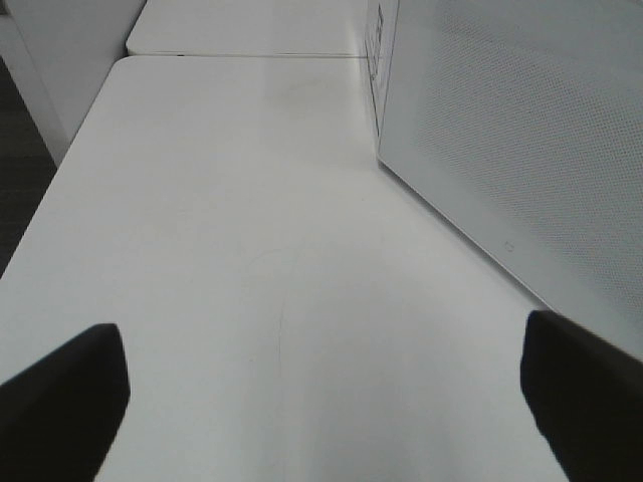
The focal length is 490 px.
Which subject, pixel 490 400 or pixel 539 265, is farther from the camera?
pixel 539 265

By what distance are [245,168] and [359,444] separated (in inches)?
12.23

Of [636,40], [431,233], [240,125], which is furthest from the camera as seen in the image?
[240,125]

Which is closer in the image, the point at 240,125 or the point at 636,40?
the point at 636,40

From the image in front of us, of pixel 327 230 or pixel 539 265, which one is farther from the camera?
pixel 327 230

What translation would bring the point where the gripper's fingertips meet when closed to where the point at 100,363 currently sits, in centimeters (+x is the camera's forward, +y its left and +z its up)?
(-1.3, 4.7, 0.1)

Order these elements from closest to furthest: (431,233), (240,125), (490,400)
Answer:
(490,400), (431,233), (240,125)

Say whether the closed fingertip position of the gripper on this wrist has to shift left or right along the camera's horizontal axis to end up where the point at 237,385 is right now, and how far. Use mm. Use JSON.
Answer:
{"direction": "left", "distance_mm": 62}

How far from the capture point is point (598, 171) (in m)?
0.323

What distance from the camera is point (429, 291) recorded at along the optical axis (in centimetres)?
43.7

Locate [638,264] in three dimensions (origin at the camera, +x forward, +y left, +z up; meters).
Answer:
(0.324, -0.206, -0.029)

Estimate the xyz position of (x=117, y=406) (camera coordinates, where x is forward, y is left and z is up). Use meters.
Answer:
(0.115, 0.047, -0.043)

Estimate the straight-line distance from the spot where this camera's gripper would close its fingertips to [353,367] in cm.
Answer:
28.2

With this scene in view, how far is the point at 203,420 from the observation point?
14.18 inches

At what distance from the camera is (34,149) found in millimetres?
1729

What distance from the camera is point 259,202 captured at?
0.511 metres

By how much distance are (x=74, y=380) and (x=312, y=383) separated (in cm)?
30.0

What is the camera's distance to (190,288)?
438 mm

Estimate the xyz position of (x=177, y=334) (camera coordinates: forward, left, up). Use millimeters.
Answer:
(407, 116, -95)

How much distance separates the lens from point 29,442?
83 millimetres

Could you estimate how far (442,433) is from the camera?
13.96 inches

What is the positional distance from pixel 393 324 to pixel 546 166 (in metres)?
0.171

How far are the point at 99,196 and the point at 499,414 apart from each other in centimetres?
42.2

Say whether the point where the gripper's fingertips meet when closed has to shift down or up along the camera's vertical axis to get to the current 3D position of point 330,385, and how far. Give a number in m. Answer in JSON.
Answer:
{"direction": "down", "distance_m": 0.094}

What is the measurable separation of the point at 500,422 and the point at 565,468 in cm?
28.5

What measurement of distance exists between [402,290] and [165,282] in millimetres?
210

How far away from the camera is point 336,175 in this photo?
0.540 meters
